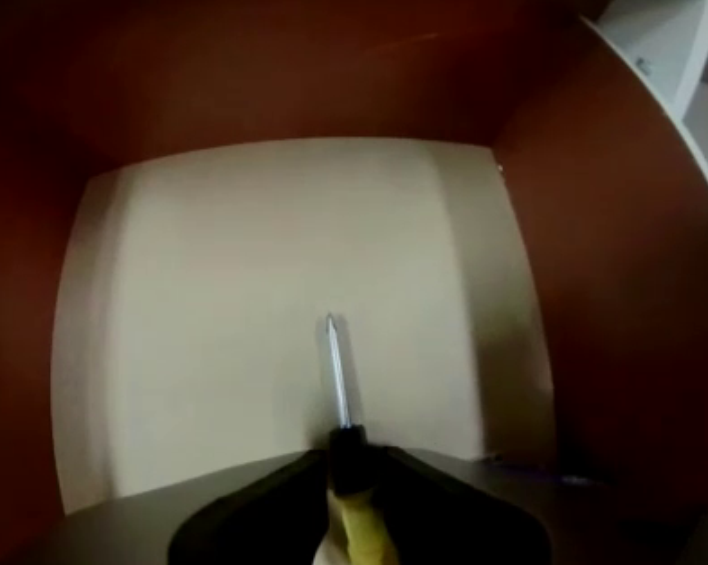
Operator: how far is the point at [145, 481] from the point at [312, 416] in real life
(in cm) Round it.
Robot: about 9 cm
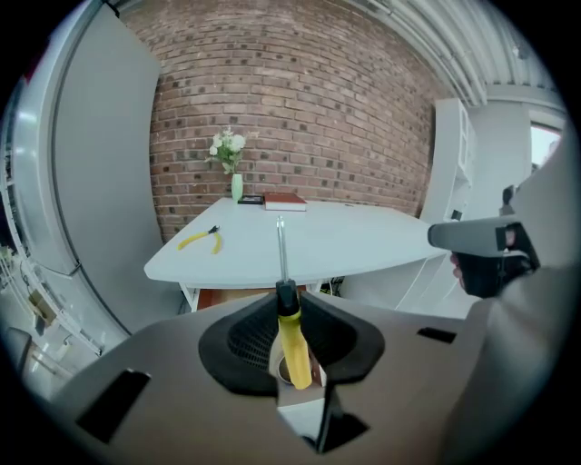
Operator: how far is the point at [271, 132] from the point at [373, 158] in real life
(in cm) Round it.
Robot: about 68 cm
